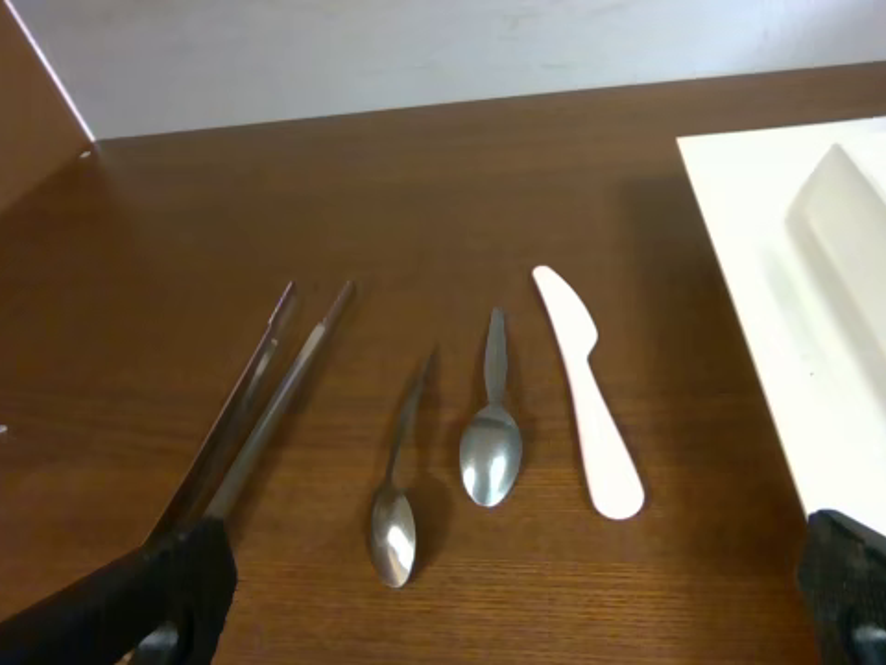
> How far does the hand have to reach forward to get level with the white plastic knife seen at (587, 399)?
18.1 centimeters
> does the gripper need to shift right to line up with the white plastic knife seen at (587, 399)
Yep
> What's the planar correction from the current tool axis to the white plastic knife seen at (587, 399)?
Right: 3.3 centimeters and down: 8.7 centimeters
